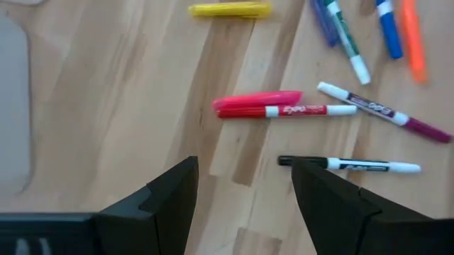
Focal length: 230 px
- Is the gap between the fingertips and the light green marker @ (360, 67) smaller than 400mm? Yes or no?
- Yes.
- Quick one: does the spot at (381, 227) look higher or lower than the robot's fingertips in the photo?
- Lower.
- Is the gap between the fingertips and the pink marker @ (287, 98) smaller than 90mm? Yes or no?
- No.
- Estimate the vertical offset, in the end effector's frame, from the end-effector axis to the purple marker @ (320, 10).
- Up: 91mm.
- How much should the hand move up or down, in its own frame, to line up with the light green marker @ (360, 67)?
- Up: 36mm.
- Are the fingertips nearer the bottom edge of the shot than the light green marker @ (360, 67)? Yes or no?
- Yes.
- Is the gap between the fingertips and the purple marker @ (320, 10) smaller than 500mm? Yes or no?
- Yes.
